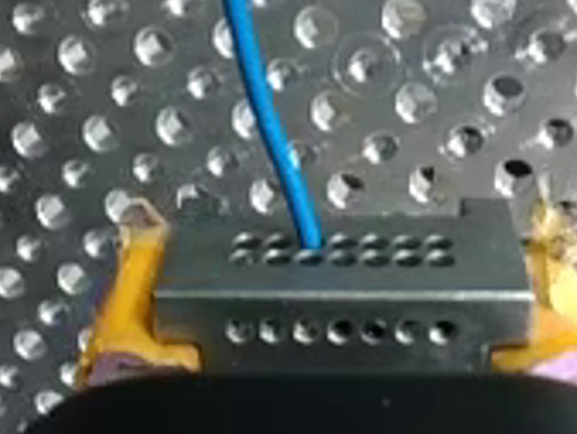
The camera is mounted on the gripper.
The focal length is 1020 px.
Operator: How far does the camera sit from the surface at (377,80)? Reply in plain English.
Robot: It's 23.5 centimeters away.
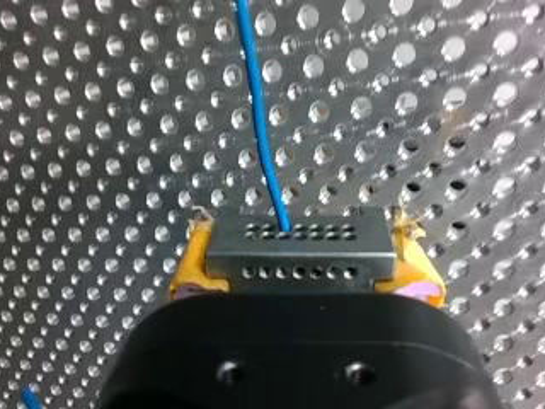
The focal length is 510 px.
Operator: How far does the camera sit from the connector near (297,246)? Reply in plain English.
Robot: It's 12.1 centimeters away.
